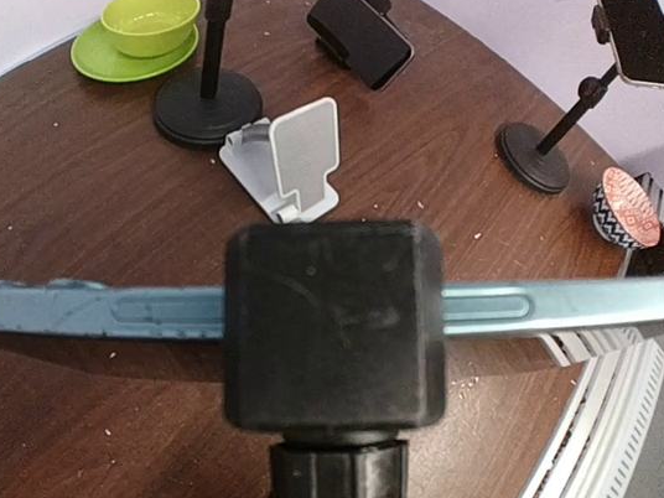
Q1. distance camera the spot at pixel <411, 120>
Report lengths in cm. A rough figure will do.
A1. 47

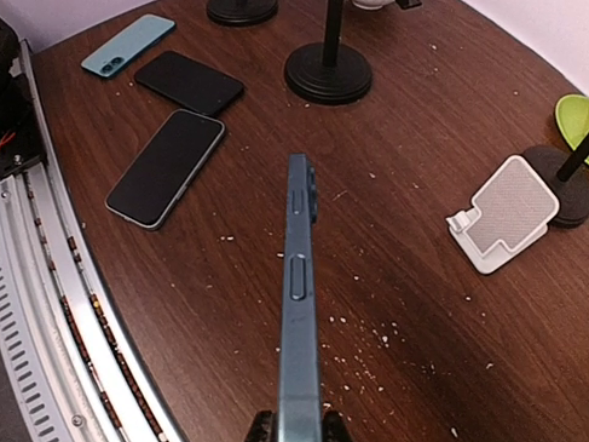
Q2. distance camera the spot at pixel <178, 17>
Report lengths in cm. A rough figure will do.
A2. 57

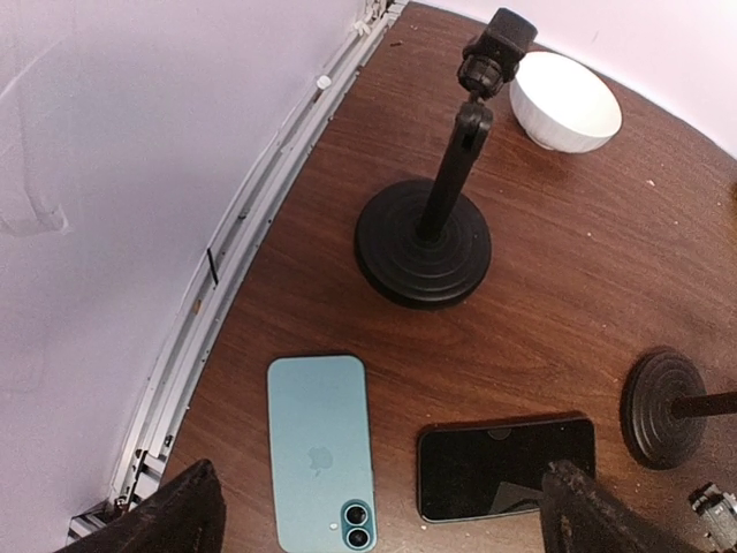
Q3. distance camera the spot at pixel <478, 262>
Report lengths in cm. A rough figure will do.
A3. 30

